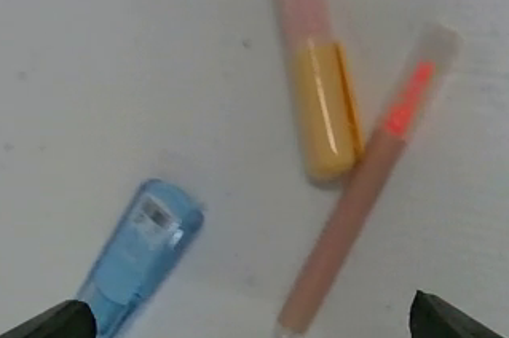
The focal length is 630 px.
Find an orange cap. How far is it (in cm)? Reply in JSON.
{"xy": [310, 99], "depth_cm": 21.0}
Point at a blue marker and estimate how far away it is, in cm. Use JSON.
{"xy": [134, 257], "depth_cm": 23.5}
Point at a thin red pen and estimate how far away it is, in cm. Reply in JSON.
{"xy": [358, 217], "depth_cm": 21.6}
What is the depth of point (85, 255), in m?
0.258
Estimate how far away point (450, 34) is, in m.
0.210
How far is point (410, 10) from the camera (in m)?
0.214
